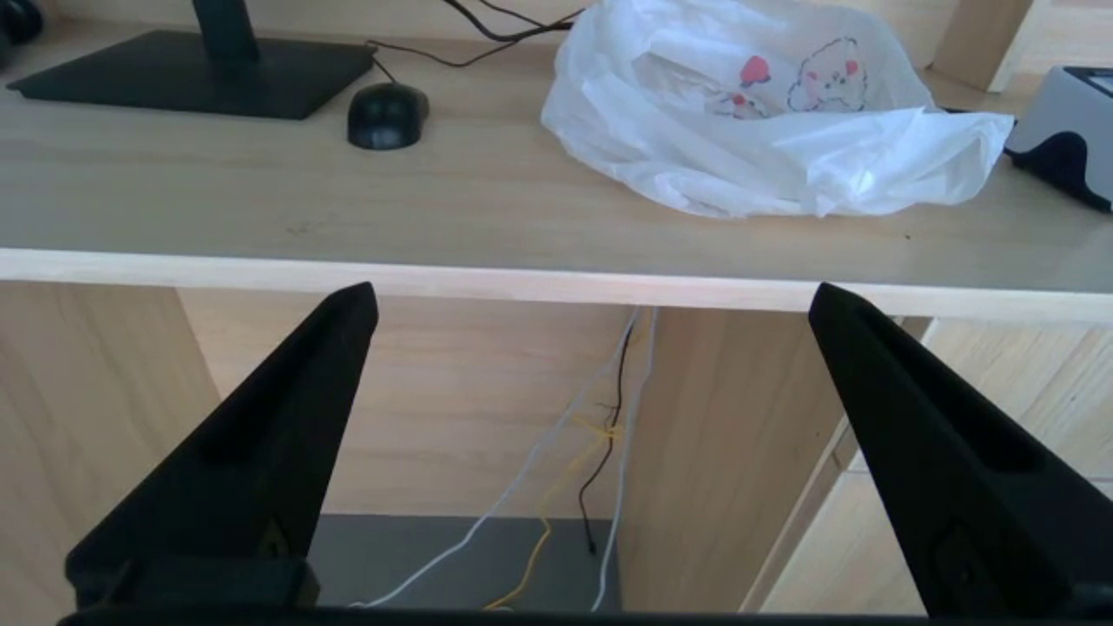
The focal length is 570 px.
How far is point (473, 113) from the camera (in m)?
0.461
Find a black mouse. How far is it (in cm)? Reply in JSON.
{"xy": [386, 115], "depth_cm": 39.1}
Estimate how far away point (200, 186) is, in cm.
33.3
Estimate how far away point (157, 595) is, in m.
0.061
